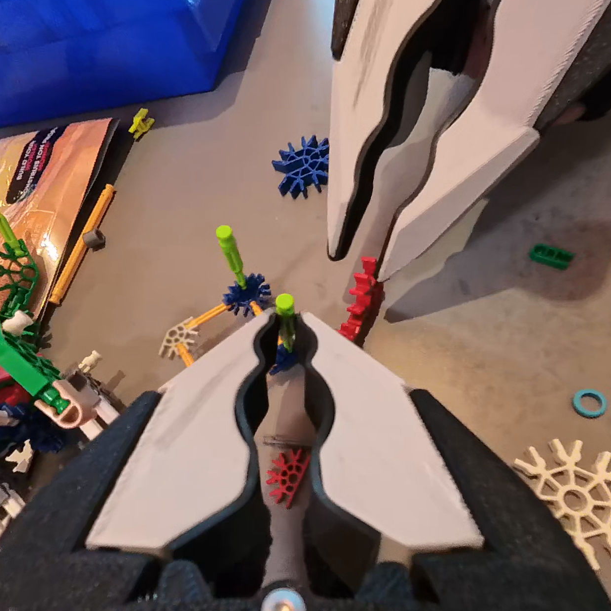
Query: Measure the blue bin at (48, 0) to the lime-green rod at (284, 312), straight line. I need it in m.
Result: Looks like 0.250 m.
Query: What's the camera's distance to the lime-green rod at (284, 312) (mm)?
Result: Its depth is about 134 mm.
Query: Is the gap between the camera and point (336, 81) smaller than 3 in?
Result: No
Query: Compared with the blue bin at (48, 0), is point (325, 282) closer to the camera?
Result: Yes
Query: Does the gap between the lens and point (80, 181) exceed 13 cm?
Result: Yes
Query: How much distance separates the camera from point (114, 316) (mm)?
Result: About 220 mm from the camera.
